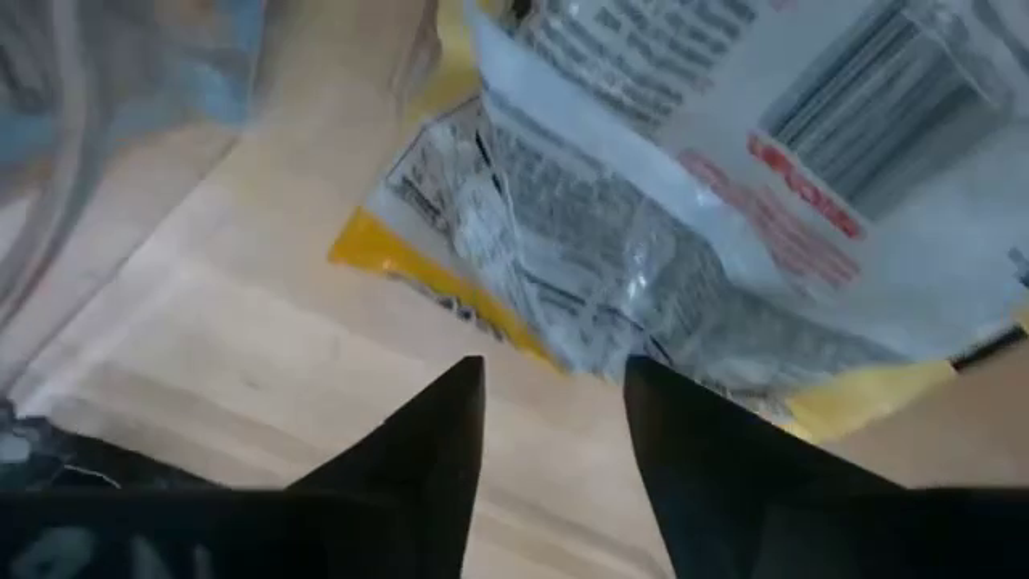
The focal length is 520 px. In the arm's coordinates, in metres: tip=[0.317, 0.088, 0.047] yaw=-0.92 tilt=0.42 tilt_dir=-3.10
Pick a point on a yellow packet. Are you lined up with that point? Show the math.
Yellow packet: at (676, 242)
Where the gripper would land: (583, 294)
Offset right in the image: about 0.020 m
Offset up in the image: about 0.014 m
Image right, in the arm's axes = (cos(yaw), sin(yaw)) = (cos(-0.92), sin(-0.92)) = (0.606, -0.796)
Image up, in the arm's axes = (-sin(yaw), cos(yaw)) = (0.796, 0.606)
Move = offset right * image right + offset up * image up = 0.020 * (0.606, -0.796) + 0.014 * (0.796, 0.606) = (0.023, -0.007) m
Goal = tip + move = (0.317, 0.088) + (0.023, -0.007) = (0.340, 0.081) m
Distance to move = sqrt(0.023^2 + (-0.007)^2) = 0.024 m
Lined up (within 0.02 m)? 0.024 >= 0.02, so no
